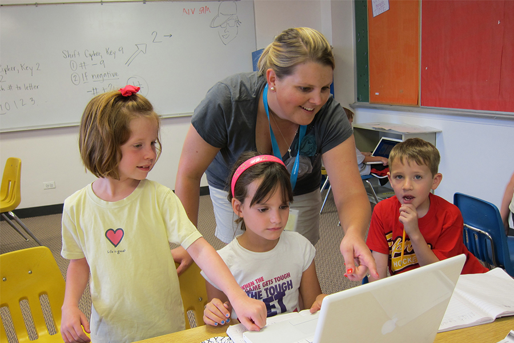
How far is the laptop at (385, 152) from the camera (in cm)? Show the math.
Opposite edges: (364, 162), (402, 140)
True size ≈ 42.2 cm
Size in pixels = √((402 - 364)² + (162 - 140)²) = 44 px
Focal length ≈ 370 px
Distance from the camera = focal length × true size / size in pixels = 370 × 42.2 / 44 = 354.9 cm
